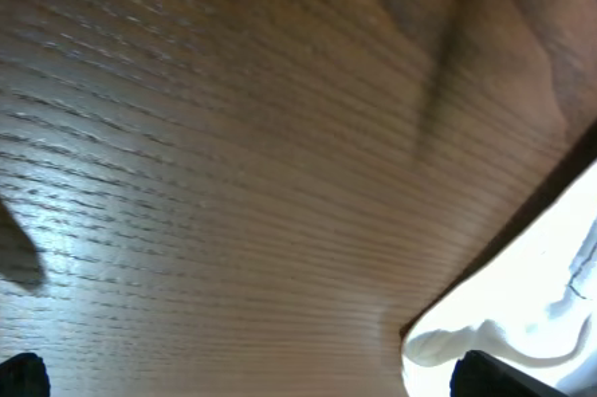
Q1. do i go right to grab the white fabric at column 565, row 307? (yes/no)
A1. yes

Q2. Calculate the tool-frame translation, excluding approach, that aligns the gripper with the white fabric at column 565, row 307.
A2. right: 0.127 metres, down: 0.036 metres

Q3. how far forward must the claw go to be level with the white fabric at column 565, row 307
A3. 0.071 metres

